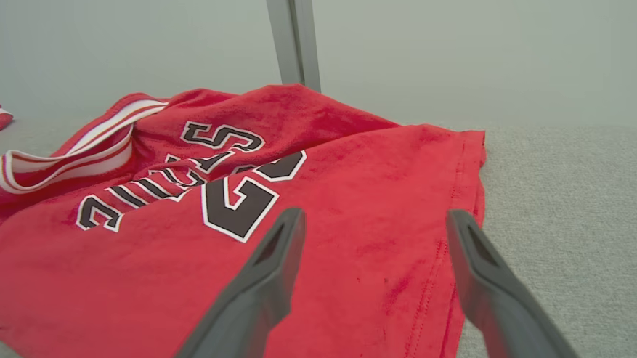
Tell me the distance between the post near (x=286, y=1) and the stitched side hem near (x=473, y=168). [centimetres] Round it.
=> 52 centimetres
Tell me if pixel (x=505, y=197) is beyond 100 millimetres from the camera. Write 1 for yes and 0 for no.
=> 1
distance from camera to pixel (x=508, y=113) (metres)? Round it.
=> 0.68 metres
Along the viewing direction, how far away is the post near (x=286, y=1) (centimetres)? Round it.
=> 66 centimetres
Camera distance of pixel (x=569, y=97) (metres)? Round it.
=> 0.64 metres
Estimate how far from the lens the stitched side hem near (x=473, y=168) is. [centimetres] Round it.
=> 28 centimetres
